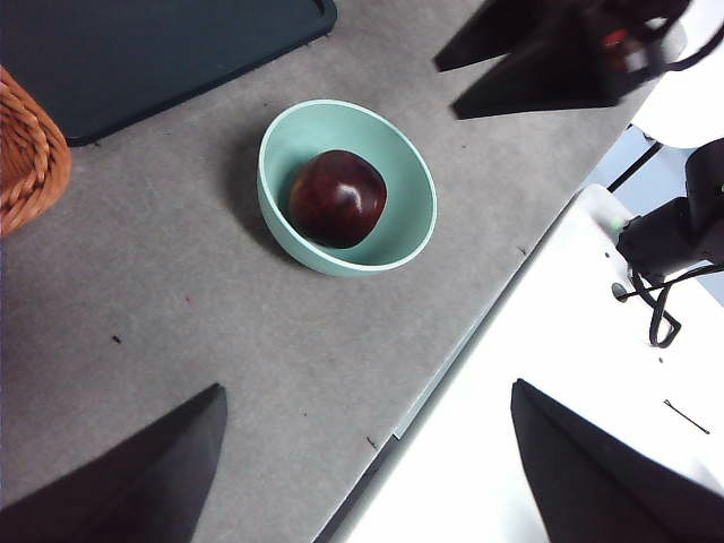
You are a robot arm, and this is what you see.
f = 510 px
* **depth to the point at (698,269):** 45.9 cm
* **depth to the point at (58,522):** 7.0 cm
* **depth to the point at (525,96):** 25.0 cm
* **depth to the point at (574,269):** 46.9 cm
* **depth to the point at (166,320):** 29.3 cm
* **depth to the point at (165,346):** 28.8 cm
